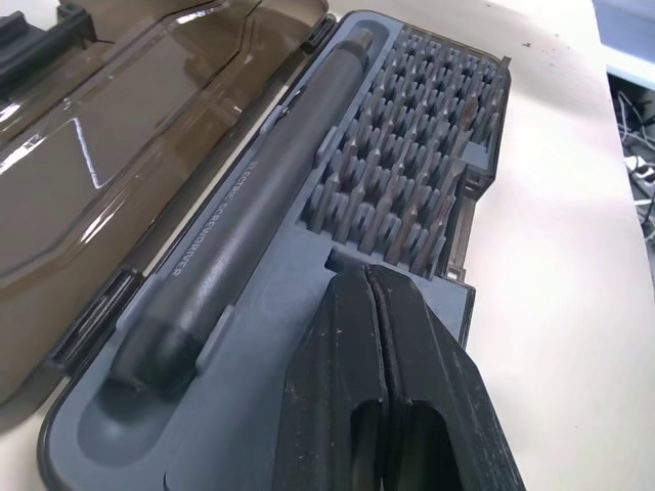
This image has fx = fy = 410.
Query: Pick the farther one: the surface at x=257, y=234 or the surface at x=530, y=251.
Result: the surface at x=530, y=251
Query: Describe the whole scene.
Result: An open case with a tinted see-through lid lies on a white surface, with a dark electric screwdriver and rows of metal bits in its grey tray. Black gripper fingers reach in from the bottom of the view. At the right edge, beyond the surface, some cables can be seen.
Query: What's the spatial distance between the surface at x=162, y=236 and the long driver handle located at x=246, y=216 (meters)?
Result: approximately 0.029 m
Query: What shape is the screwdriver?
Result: A long, slim cylinder
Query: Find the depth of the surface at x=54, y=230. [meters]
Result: approximately 0.111 m
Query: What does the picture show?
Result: A black gripper is positioned over an open case holding an electric screwdriver and rows of bits on a white surface.
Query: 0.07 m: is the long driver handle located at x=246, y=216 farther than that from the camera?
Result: yep
